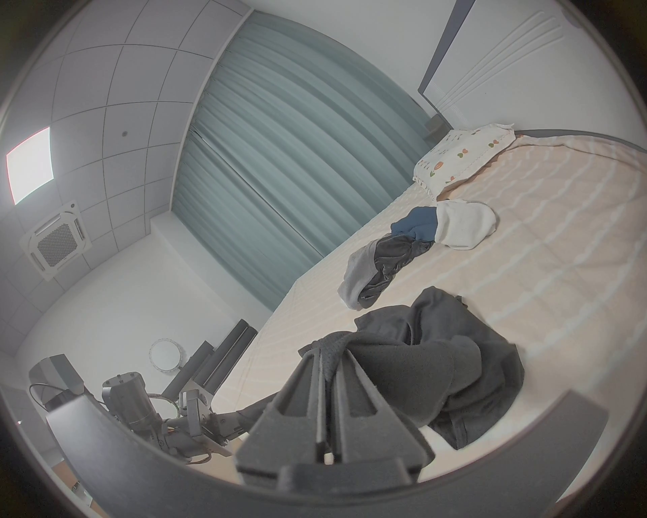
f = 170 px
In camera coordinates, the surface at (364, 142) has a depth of 1.31m.
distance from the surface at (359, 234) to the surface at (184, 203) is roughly 2.90m
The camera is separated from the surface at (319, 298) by 0.88m.
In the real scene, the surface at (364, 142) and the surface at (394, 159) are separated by 0.29m, point to point.
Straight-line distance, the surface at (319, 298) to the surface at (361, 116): 1.47m.
